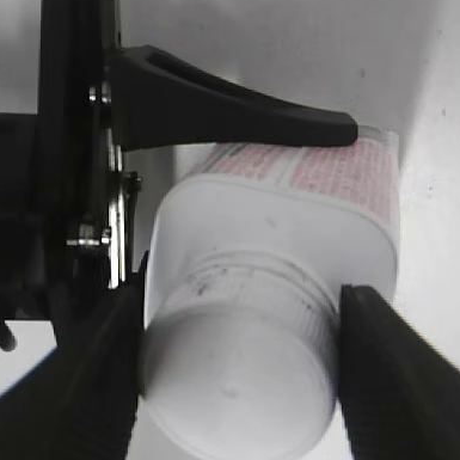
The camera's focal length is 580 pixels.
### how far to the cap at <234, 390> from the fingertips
0.7 inches

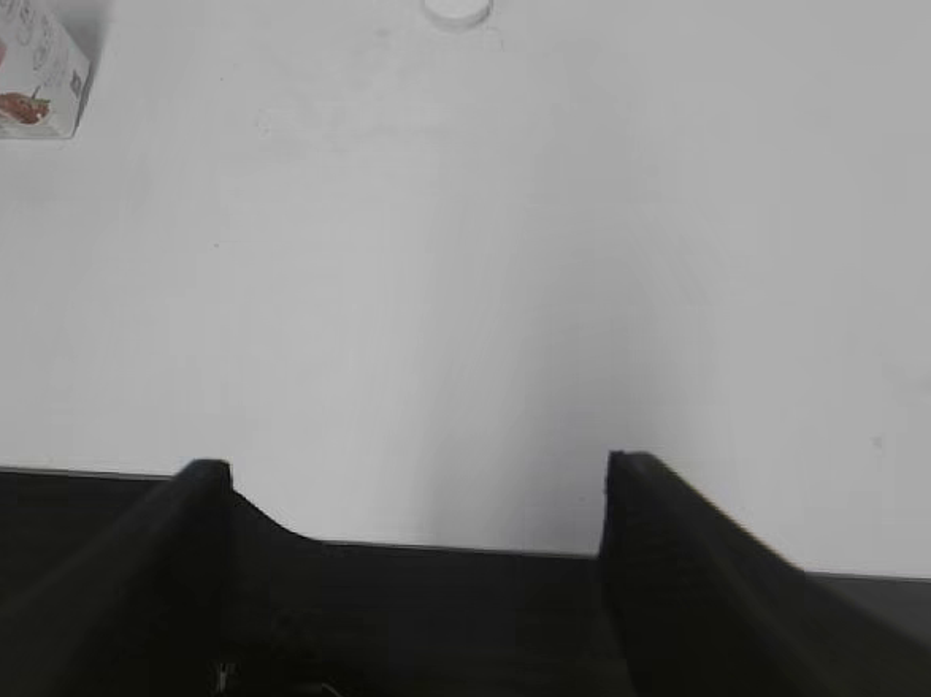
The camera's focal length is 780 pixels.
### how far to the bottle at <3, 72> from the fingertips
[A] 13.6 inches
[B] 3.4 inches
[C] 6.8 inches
[A]

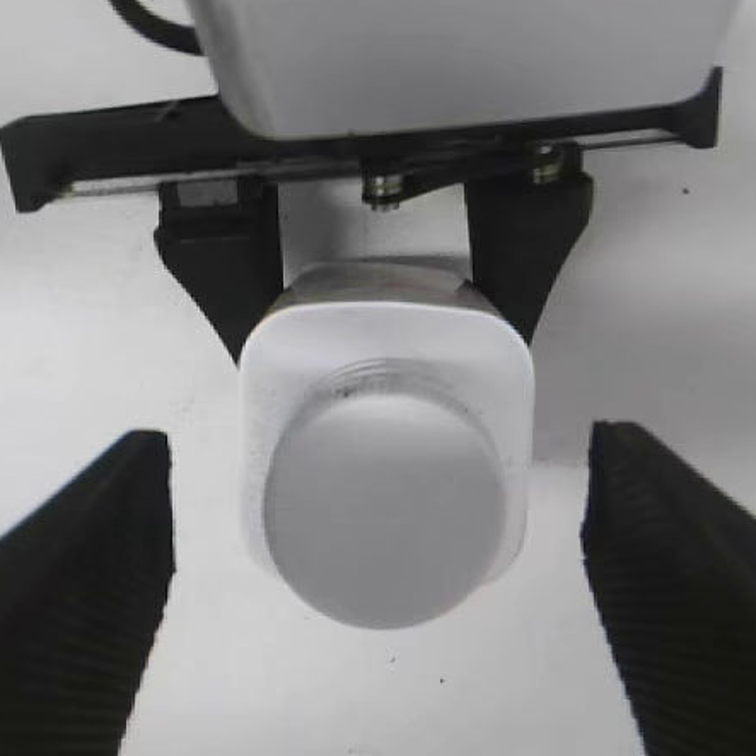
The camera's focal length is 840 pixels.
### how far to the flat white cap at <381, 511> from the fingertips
0.3 inches

